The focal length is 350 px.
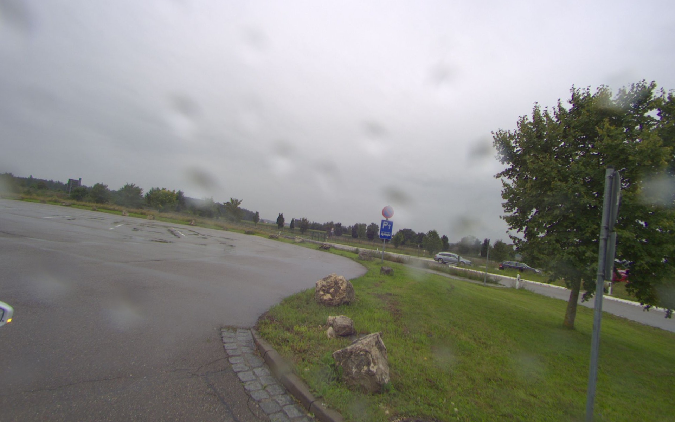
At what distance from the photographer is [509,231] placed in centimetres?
851

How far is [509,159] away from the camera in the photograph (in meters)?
8.60

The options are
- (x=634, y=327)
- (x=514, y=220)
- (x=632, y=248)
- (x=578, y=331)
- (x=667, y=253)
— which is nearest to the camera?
(x=667, y=253)

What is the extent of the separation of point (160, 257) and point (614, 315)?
18.8m

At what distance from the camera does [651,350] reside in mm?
8110

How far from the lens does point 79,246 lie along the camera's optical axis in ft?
31.4

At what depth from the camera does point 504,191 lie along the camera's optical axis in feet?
30.3

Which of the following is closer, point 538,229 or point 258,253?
point 538,229

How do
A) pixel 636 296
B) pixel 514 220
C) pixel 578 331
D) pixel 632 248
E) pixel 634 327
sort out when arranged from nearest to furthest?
pixel 632 248 → pixel 636 296 → pixel 578 331 → pixel 514 220 → pixel 634 327

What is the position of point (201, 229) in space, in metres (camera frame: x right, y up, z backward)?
(-14.45, -0.91, -36.48)

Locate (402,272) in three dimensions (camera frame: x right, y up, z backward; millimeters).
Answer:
(2472, -1934, -13548)

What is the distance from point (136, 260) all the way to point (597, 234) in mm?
11280

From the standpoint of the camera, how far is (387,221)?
56.6 feet

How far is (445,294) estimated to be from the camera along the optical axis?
9.28 metres

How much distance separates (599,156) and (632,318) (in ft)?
41.4

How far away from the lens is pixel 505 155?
856cm

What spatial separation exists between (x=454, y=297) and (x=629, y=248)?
3.87 metres

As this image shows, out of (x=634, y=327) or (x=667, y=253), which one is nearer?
(x=667, y=253)

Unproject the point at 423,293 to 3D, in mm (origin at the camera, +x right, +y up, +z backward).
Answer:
(2132, -1765, -8781)

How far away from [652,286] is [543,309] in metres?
6.61

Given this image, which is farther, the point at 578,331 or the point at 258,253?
the point at 258,253

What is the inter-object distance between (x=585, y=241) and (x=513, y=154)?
242 centimetres

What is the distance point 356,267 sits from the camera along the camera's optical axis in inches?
565
